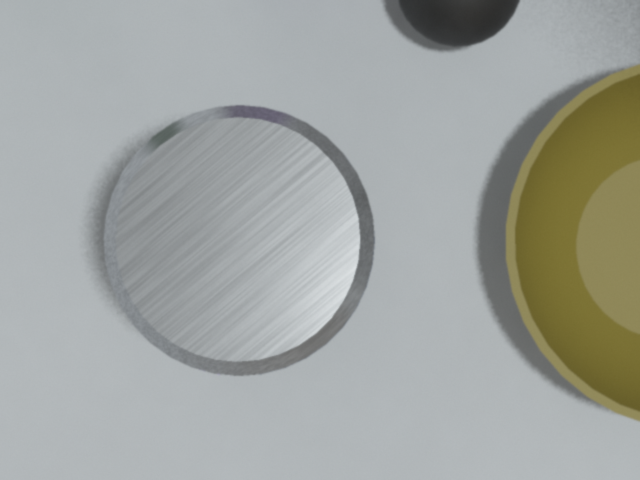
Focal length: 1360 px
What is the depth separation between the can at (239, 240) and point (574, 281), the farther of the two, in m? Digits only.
0.101
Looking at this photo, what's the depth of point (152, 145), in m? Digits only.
0.370
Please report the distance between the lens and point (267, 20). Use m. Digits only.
0.480
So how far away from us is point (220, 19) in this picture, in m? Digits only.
0.481
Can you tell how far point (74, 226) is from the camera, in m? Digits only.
0.478
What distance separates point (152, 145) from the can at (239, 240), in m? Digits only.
0.035
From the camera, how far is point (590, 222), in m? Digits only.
0.470
